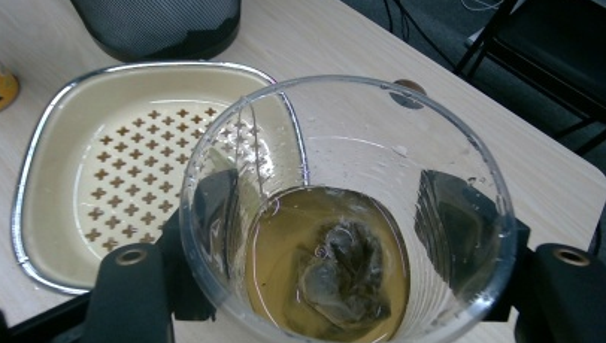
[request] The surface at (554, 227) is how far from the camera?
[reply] approx. 0.341m
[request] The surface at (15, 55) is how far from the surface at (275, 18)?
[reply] approx. 0.310m
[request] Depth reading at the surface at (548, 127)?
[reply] approx. 1.330m
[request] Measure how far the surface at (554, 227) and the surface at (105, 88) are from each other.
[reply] approx. 0.428m
